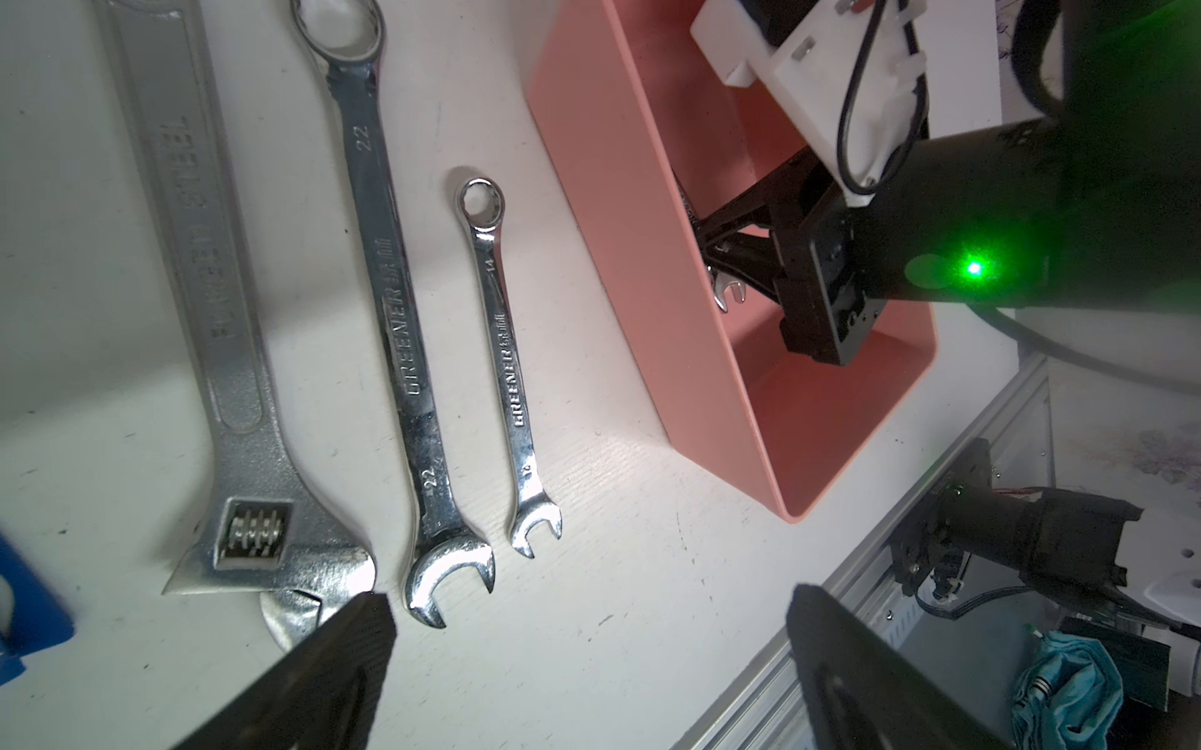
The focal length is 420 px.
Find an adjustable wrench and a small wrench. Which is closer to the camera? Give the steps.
Adjustable wrench: at (273, 545), depth ~ 16.1 cm
Small wrench: at (535, 506), depth ~ 21.8 cm
Compare the depths: 16.1 < 21.8
Closer to the camera: adjustable wrench
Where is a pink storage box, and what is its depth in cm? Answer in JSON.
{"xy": [732, 415], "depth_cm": 18.7}
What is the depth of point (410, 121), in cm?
18.0
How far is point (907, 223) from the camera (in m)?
0.15
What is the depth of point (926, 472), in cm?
42.8
